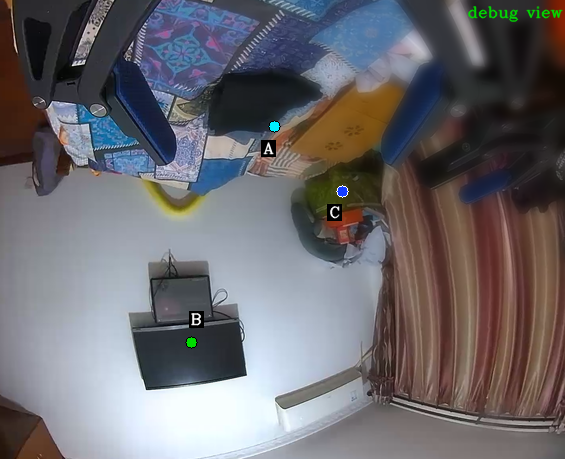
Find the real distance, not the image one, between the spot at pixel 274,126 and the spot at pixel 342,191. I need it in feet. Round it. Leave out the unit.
3
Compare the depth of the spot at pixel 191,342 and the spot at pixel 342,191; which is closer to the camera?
spot at pixel 191,342
